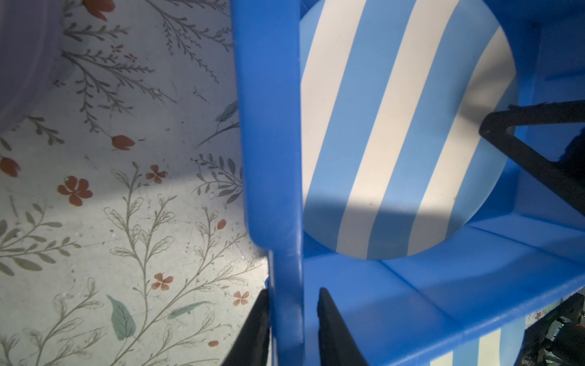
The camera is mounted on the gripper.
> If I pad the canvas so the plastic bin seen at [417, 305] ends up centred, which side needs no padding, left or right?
left
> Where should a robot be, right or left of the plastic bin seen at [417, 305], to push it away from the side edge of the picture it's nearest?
right
